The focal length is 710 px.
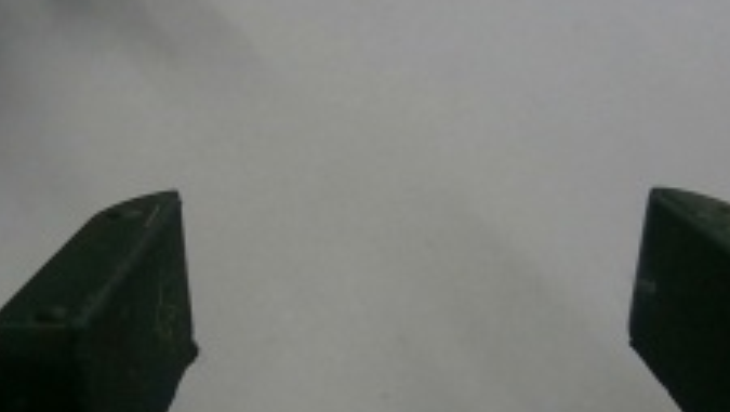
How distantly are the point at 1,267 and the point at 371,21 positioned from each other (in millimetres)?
155

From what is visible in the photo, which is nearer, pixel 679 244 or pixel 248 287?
pixel 679 244

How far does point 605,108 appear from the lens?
0.220 meters

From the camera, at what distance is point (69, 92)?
0.906ft

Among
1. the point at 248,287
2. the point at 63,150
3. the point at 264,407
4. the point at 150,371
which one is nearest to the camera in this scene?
the point at 150,371

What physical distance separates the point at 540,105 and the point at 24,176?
0.183 m

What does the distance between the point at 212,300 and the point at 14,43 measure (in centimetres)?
16.5

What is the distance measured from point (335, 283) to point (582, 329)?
7.0 cm

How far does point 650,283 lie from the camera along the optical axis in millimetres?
101

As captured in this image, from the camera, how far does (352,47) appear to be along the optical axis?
0.844 feet

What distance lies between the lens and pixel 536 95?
8.98 inches

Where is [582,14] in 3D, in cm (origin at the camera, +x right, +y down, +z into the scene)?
(7.3, -6.4, 24.3)

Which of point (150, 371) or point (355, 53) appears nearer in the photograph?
point (150, 371)

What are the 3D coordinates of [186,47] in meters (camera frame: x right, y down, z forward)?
(-0.069, -0.061, 0.276)

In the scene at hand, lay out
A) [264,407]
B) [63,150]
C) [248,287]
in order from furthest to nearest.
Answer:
1. [63,150]
2. [248,287]
3. [264,407]

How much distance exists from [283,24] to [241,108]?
0.041 m

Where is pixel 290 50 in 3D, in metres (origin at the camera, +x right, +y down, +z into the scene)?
(-0.027, -0.057, 0.263)

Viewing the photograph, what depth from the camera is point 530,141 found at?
21.9cm

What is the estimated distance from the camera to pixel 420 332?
0.192 m

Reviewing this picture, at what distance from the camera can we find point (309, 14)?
27.1 cm

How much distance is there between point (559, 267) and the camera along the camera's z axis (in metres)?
0.194

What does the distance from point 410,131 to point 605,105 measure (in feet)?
0.199

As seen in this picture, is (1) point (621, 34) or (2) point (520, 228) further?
(1) point (621, 34)
